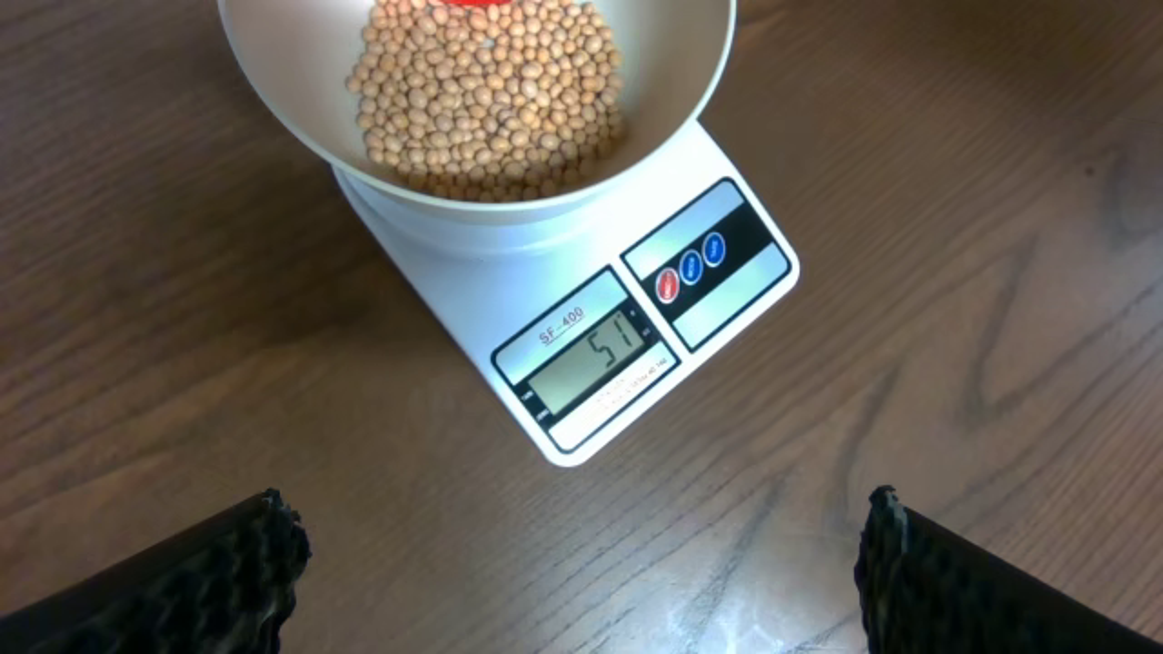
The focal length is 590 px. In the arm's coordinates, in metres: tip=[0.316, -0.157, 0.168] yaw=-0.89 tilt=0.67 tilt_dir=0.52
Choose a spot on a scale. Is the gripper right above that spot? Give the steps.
Scale: pixel (626, 355)
Spot straight below the gripper: (534, 480)
Error right in the picture ≈ 0.038 m
Error up in the picture ≈ 0.055 m
Picture right, in the arm's axes = (cos(yaw), sin(yaw)) = (cos(-0.89), sin(-0.89)) = (0.629, -0.777)
Picture up, in the arm's axes = (-sin(yaw), cos(yaw)) = (0.777, 0.629)
Move = error right * picture right + error up * picture up = 0.038 * (0.629, -0.777) + 0.055 * (0.777, 0.629) = (0.067, 0.005) m
Target = tip + move = (0.316, -0.157) + (0.067, 0.005) = (0.383, -0.152) m
Length of the move = sqrt(0.067^2 + 0.005^2) = 0.067 m
Lined up (within 0.02 m)? 0.067 >= 0.02, so no
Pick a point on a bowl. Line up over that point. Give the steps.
Bowl: pixel (682, 73)
Spot straight below the gripper: (534, 480)
Error right in the picture ≈ 0.047 m
Error up in the picture ≈ 0.151 m
Picture right, in the arm's axes = (cos(yaw), sin(yaw)) = (cos(-0.89), sin(-0.89)) = (0.629, -0.777)
Picture up, in the arm's axes = (-sin(yaw), cos(yaw)) = (0.777, 0.629)
Move = error right * picture right + error up * picture up = 0.047 * (0.629, -0.777) + 0.151 * (0.777, 0.629) = (0.147, 0.058) m
Target = tip + move = (0.316, -0.157) + (0.147, 0.058) = (0.463, -0.099) m
Length of the move = sqrt(0.147^2 + 0.058^2) = 0.158 m
Lined up before moving (within 0.02 m)? 0.158 >= 0.02, so no
